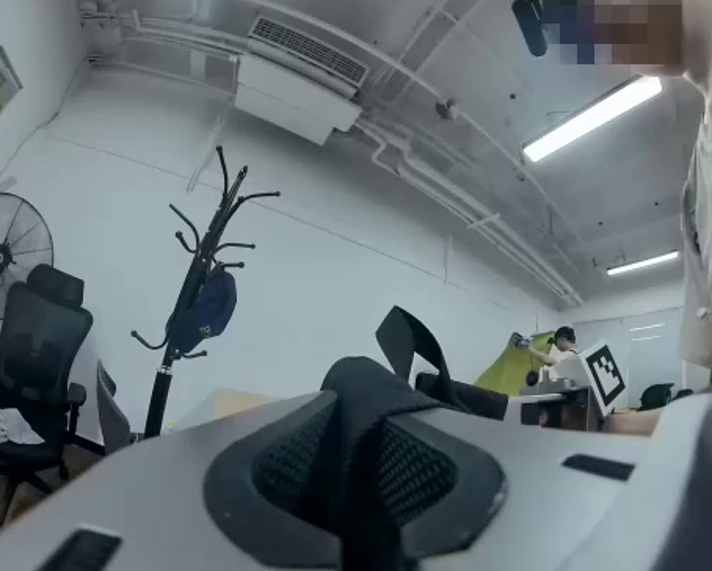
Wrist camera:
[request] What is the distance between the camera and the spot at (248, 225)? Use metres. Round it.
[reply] 1.67 metres
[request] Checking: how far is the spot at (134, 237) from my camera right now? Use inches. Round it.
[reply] 49 inches
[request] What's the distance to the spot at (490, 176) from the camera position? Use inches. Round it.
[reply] 108 inches
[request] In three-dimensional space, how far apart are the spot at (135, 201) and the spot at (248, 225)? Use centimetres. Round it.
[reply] 90 centimetres
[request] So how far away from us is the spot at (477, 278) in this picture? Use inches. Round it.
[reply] 111 inches
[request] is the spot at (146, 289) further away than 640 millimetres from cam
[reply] yes
